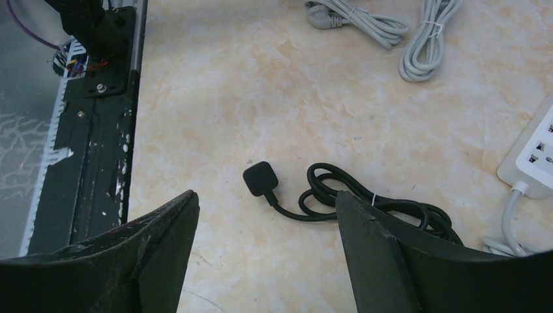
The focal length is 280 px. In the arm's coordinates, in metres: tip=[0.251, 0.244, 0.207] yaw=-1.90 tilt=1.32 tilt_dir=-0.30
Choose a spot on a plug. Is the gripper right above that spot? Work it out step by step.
Plug: at (259, 176)
Spot straight below the gripper: (284, 249)
Offset right in the picture: about -0.026 m
Offset up in the picture: about 0.077 m
Picture right, in the arm's axes = (cos(yaw), sin(yaw)) = (cos(-1.90), sin(-1.90)) = (-0.323, -0.946)
Picture up, in the arm's axes = (-sin(yaw), cos(yaw)) = (0.946, -0.323)
Move = offset right * picture right + offset up * picture up = -0.026 * (-0.323, -0.946) + 0.077 * (0.946, -0.323) = (0.081, 0.000) m
Target = tip + move = (0.251, 0.244) + (0.081, 0.000) = (0.332, 0.244) m
Length of the move = sqrt(0.081^2 + 0.000^2) = 0.081 m
Lined up (within 0.02 m)? 0.081 >= 0.02, so no
